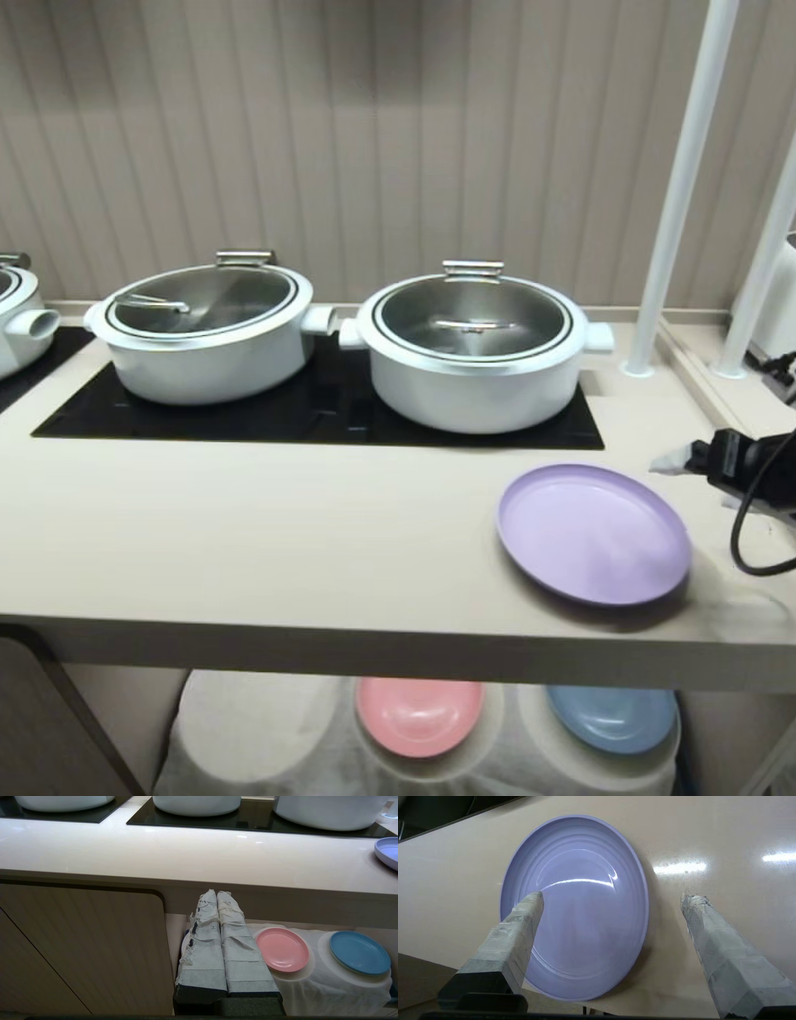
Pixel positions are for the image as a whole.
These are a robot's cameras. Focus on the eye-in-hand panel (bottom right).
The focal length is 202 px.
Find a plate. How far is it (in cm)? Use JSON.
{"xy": [575, 905], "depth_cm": 23.0}
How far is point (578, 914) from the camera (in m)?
0.23
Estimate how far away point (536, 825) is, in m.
0.26
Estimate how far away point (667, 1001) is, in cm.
18.3
